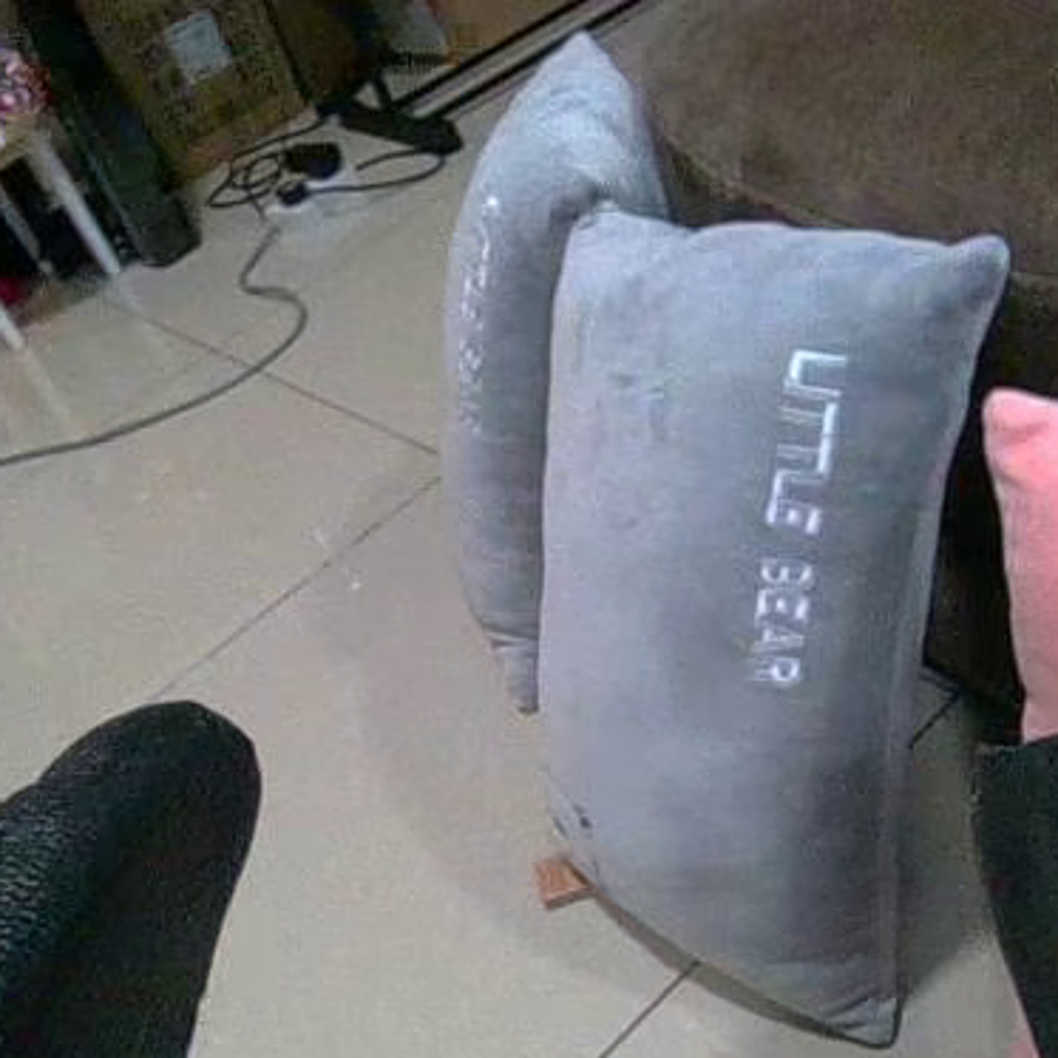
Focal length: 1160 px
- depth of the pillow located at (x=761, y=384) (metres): 0.49
